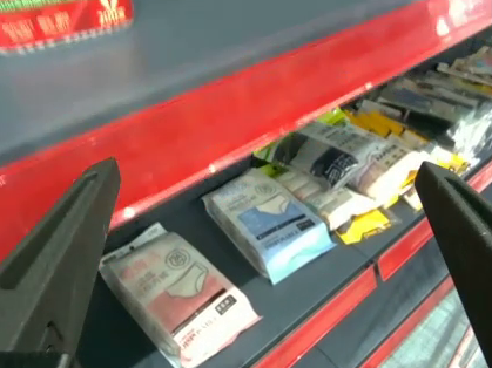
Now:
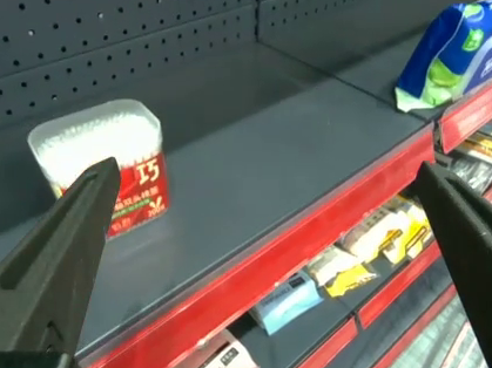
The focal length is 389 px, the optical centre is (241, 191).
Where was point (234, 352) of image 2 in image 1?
[231, 300]
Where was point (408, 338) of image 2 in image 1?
[423, 310]
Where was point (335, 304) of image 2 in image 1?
[349, 251]
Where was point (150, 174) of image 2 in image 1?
out of view
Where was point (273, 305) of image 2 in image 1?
[277, 248]
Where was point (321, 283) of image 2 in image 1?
[333, 226]
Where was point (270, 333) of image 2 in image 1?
[275, 282]
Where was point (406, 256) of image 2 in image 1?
hidden
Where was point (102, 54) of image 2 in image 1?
out of view
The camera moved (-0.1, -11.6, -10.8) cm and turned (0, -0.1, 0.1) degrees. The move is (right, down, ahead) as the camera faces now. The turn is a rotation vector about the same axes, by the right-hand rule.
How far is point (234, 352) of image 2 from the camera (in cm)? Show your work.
In image 1: (231, 300)
Lens distortion: small
Corrected for the turn = (231, 300) rotated by (0, 0.1, -0.1) degrees = (232, 300)
Shift in y = 300 - 352 = -52 px
Pixels from centre = 300 - 191 = 109 px
Depth = (focal length · move down - pixels from centre · move ahead) / shift = (389 · (-11.6) - 109 · (-10.8)) / (-52) = (-4512.4 - (-1177.2)) / (-52) = -3335.2 / (-52) = 64.1 cm
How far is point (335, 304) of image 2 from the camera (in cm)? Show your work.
In image 1: (349, 251)
Lens distortion: small
Corrected for the turn = (349, 251) rotated by (0, 0.1, -0.1) degrees = (350, 251)
Shift in y = 251 - 304 = -53 px
Pixels from centre = 251 - 191 = 60 px
Depth = (focal length · move down - pixels from centre · move ahead) / shift = (389 · (-11.6) - 60 · (-10.8)) / (-53) = (-4512.4 - (-648)) / (-53) = -3864.4 / (-53) = 72.9 cm
